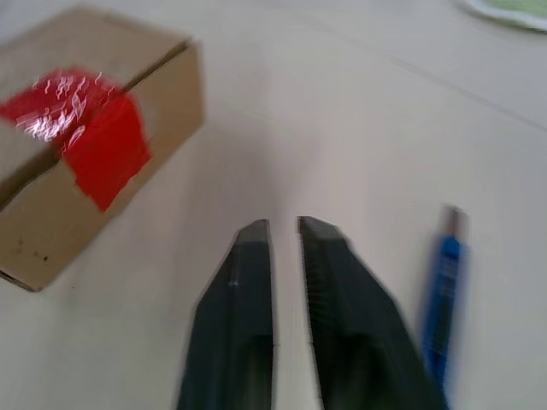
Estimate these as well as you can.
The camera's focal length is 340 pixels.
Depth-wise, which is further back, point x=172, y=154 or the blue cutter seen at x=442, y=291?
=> point x=172, y=154
